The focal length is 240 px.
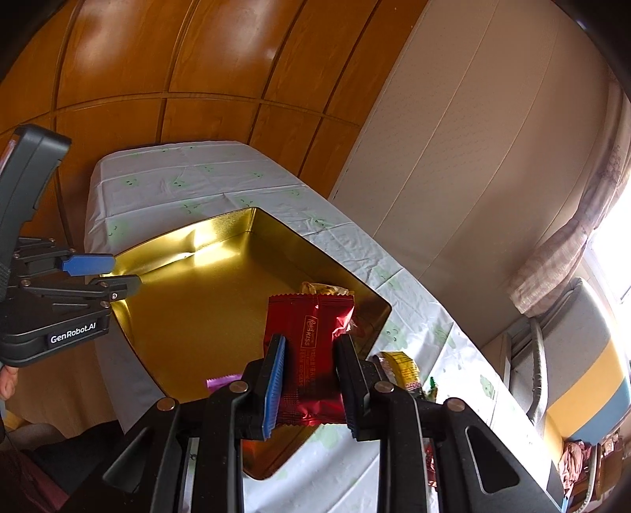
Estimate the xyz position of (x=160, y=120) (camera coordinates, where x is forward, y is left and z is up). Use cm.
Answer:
(55.6, 48.5, 50.4)

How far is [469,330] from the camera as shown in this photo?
1.201 m

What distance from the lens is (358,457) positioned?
0.207 m

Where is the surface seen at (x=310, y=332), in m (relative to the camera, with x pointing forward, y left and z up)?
(0.109, 0.000, -0.026)

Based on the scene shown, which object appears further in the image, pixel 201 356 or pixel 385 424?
pixel 201 356

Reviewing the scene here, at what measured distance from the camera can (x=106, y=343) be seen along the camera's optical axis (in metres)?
0.193

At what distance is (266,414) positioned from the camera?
0.067 metres

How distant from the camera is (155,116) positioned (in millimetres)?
530

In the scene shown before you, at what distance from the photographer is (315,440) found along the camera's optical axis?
211mm

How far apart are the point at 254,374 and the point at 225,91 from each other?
3.022 feet

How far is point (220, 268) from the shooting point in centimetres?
33.2

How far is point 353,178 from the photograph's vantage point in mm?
1464

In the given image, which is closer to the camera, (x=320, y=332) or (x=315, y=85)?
(x=320, y=332)

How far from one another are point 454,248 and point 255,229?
117.0cm

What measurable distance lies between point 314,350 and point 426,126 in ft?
4.622

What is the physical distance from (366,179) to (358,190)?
0.096m
